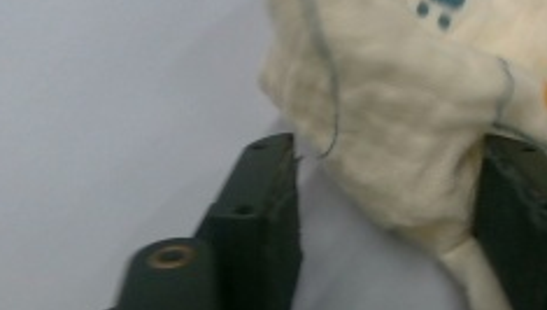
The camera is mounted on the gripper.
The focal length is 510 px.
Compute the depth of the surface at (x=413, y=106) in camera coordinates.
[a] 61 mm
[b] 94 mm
[b]
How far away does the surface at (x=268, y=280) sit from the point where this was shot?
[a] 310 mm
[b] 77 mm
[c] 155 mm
[b]
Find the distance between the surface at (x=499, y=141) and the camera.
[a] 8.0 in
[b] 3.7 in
[b]
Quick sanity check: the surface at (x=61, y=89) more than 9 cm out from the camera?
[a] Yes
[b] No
[a]
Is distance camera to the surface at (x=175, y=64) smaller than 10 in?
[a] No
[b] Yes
[b]
